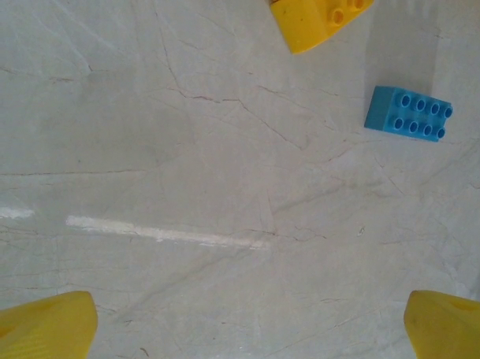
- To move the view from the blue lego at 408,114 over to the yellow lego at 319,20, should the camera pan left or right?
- left
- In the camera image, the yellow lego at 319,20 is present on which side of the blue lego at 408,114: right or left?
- left
